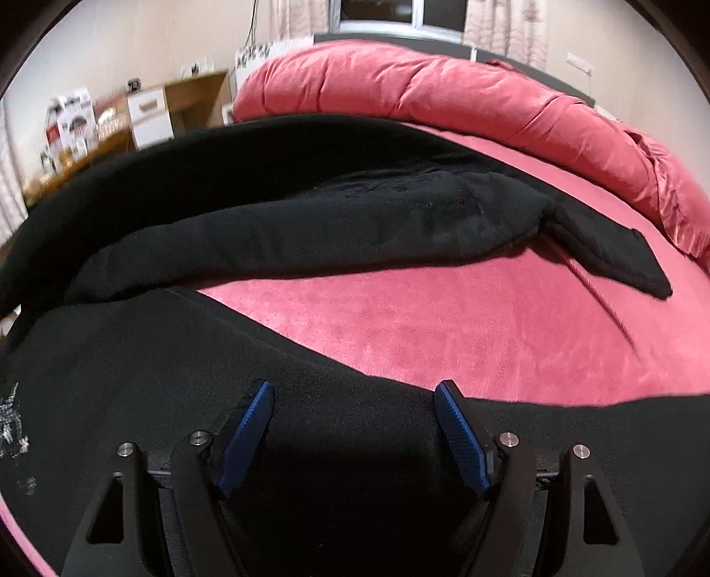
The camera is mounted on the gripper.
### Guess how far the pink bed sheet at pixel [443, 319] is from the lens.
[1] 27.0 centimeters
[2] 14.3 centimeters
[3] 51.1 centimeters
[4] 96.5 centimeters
2

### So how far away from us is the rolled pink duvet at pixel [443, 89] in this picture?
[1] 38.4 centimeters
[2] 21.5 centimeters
1

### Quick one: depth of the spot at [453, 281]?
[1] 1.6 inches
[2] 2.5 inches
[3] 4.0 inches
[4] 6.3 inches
4

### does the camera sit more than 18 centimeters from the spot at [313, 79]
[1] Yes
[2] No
1

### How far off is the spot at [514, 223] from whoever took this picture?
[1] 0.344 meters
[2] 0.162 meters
2

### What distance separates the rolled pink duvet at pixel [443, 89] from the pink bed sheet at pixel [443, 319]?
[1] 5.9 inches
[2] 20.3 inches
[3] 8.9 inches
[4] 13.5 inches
2

